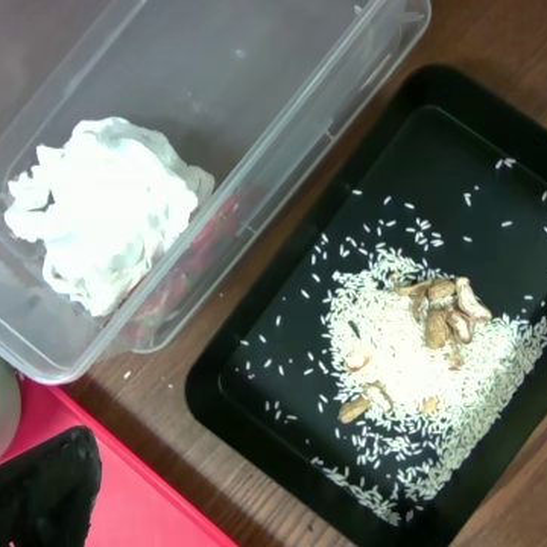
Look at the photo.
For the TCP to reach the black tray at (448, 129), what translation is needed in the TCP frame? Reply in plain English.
To touch the black tray at (448, 129), the robot must shift its gripper 3.0 inches to the right, 0.8 inches up and 10.9 inches forward.

